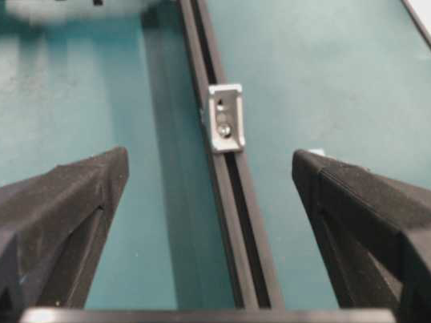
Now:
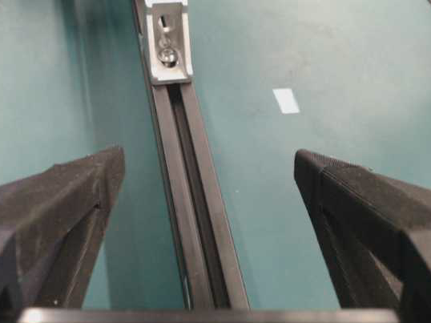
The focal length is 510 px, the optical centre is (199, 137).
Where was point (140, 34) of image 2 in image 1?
[201, 110]
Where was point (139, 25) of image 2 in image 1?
[201, 102]
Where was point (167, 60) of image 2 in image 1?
[224, 132]
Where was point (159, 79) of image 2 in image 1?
[218, 149]
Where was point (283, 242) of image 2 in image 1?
[317, 280]
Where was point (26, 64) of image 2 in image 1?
[108, 129]
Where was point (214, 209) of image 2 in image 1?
[263, 255]
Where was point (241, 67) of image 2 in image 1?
[281, 130]
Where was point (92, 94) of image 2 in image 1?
[161, 155]
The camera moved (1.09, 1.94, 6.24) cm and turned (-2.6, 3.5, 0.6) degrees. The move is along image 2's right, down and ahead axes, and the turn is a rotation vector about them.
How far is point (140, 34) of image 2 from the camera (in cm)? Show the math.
In image 1: (201, 110)
Lens distortion: small
With the camera's turn undone = (201, 110) rotated by (2.6, -3.5, -0.6) degrees = (169, 87)
Disparity in y = 87 - 34 = 53 px
Pixels from centre = 87 - 137 = -50 px
Depth = (focal length × move down - pixels from centre × move ahead) / disparity = (510 × 1.94 - (-50) × 6.24) / 53 = (989.4 - (-312)) / 53 = 1301.4 / 53 = 24.6 cm
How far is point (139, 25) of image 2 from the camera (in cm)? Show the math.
In image 1: (201, 102)
Lens distortion: small
With the camera's turn undone = (201, 102) rotated by (2.6, -3.5, -0.6) degrees = (169, 79)
Disparity in y = 79 - 25 = 54 px
Pixels from centre = 79 - 137 = -58 px
Depth = (focal length × move down - pixels from centre × move ahead) / disparity = (510 × 1.94 - (-58) × 6.24) / 54 = (989.4 - (-361.92)) / 54 = 1351.32 / 54 = 25.0 cm
